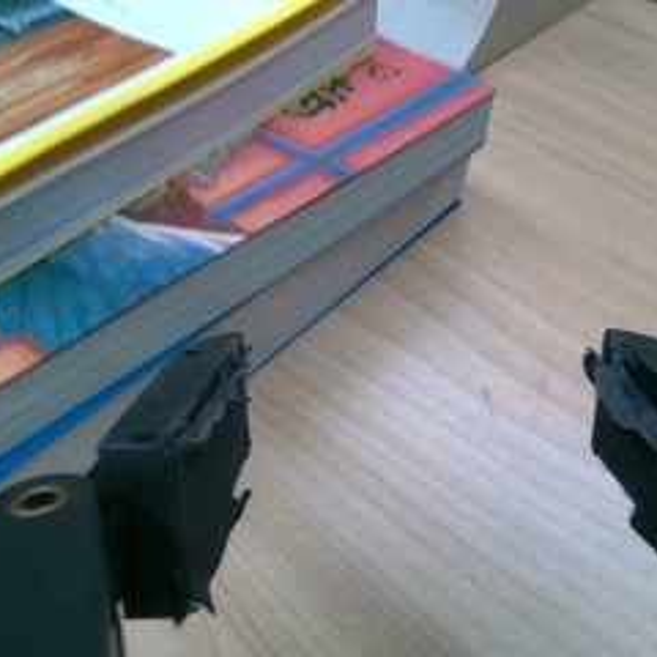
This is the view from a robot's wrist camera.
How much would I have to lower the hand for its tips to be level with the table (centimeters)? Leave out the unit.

5.9

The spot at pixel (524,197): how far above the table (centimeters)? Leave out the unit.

0.0

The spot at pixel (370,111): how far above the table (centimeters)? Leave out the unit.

5.5

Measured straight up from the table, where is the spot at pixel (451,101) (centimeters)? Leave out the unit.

5.7

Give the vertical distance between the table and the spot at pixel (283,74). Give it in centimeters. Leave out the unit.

6.2

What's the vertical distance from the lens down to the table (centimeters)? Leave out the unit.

15.5

